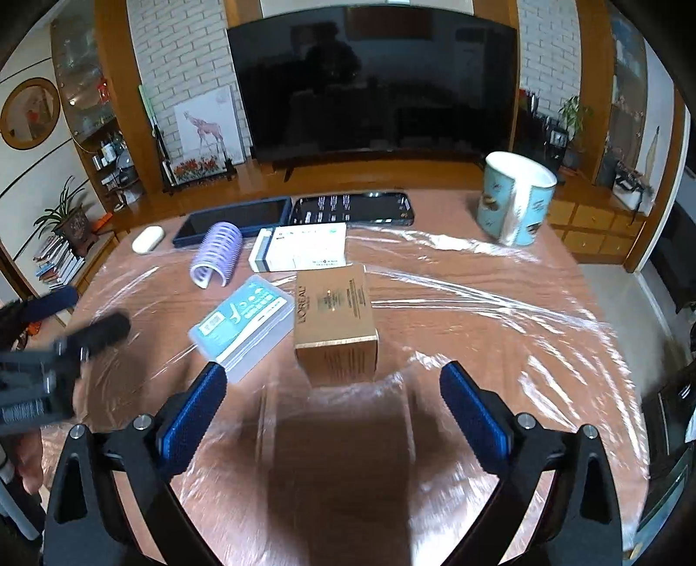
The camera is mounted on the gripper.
I'd like to know the distance between pixel (273, 98) and pixel (340, 328). In centimetres, please. Leave out the unit.

115.0

What's the distance from my viewpoint to pixel (281, 114), in centimetres? Leave out the unit.

94.7

Please compare pixel (242, 175) and pixel (273, 98) and say which is nearer to the camera.

pixel (273, 98)

